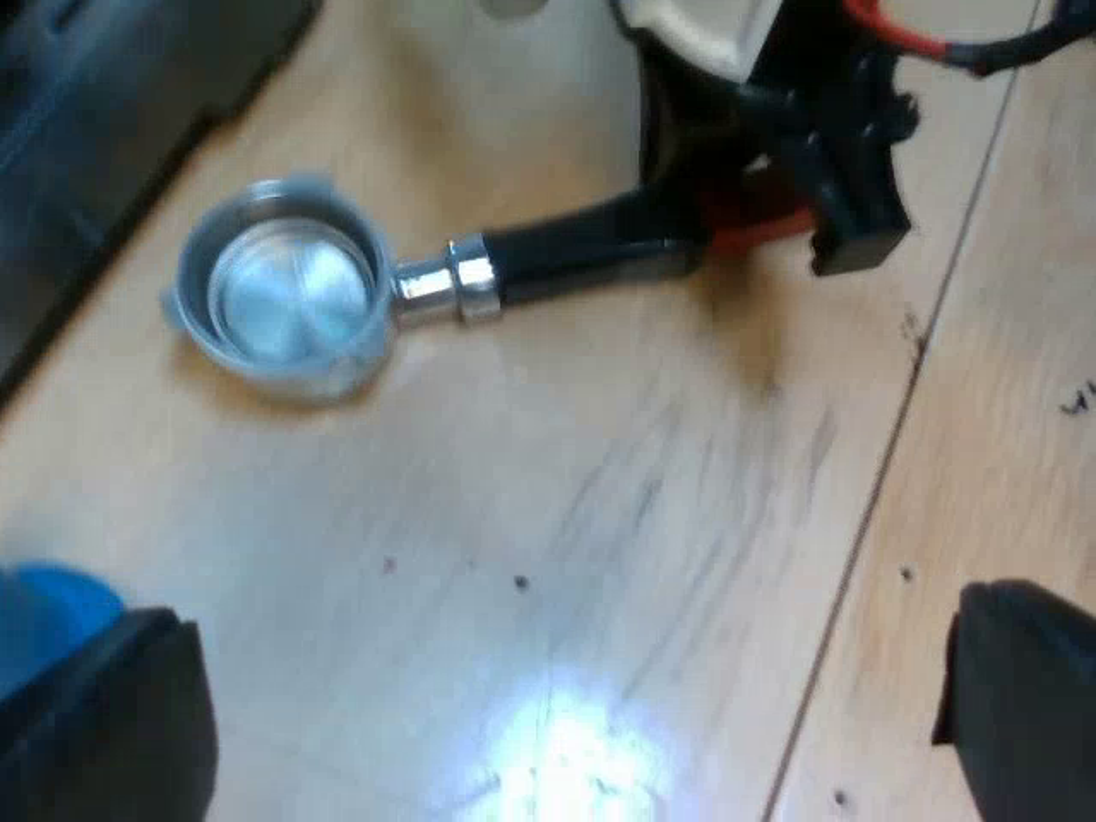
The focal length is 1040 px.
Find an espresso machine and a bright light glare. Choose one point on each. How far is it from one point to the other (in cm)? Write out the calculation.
Espresso machine: at (103, 103), depth ≈ 30.0 cm
Bright light glare: at (565, 754), depth ≈ 28.3 cm
Difference across the image ≈ 22.5 cm
Depth difference = 30.0 - 28.3 = 1.7 cm
Distance = √(difference across the image² + depth difference²) = √(22.5² + 1.7²) = 22.6 cm
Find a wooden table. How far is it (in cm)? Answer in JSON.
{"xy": [685, 514], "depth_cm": 31.5}
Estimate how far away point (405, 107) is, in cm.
37.2
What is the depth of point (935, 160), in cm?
38.1
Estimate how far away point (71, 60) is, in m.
0.297
